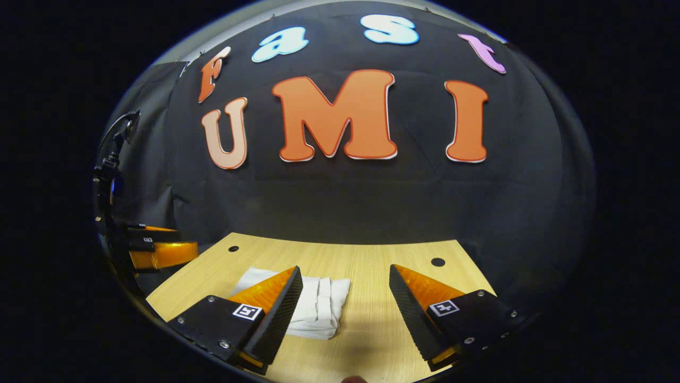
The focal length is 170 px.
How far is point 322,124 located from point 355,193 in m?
0.273

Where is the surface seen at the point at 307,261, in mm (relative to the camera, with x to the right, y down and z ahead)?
(-124, 282, 588)

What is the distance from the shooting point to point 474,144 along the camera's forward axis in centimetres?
40.4

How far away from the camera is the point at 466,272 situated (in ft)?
1.299

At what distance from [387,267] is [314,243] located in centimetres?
34.1

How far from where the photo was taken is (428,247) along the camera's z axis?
588 mm

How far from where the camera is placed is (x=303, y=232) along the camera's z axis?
0.691 meters

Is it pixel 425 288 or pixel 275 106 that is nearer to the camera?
pixel 425 288

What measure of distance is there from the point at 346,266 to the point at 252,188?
0.495 metres

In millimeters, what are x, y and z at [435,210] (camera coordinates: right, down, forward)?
(345, 63, 551)

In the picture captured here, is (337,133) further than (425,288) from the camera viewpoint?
Yes

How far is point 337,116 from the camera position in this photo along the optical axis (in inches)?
17.42

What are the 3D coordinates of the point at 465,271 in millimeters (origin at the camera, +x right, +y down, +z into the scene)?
(414, 286, 399)

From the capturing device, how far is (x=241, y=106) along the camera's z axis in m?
0.459

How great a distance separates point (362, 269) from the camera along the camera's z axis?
0.524 m

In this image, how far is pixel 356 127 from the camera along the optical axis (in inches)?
17.84

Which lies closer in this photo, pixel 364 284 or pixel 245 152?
pixel 364 284

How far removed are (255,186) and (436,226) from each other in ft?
2.405

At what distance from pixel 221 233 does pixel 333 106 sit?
918 mm

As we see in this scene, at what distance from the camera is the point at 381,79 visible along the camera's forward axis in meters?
0.369

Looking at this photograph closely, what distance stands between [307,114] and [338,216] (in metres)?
0.414
